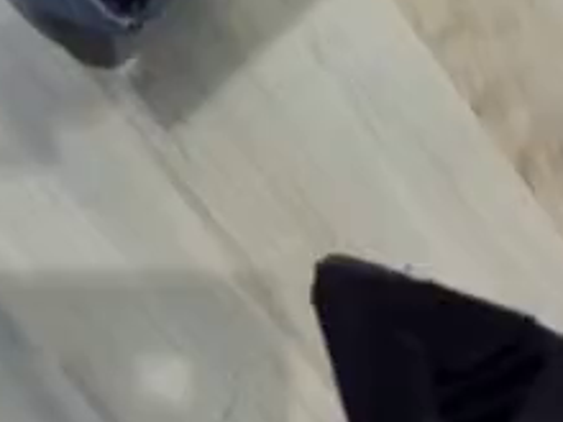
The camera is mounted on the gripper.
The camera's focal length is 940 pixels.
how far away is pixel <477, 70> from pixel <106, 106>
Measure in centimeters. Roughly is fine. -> Somewhere around 18 centimeters.
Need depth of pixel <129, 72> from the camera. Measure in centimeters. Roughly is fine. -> 41 centimeters.
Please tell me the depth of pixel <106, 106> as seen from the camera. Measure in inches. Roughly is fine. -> Roughly 16 inches from the viewpoint.
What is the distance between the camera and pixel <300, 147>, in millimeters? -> Its depth is about 441 millimeters.
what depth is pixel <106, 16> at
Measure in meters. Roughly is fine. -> It's about 0.36 meters away.
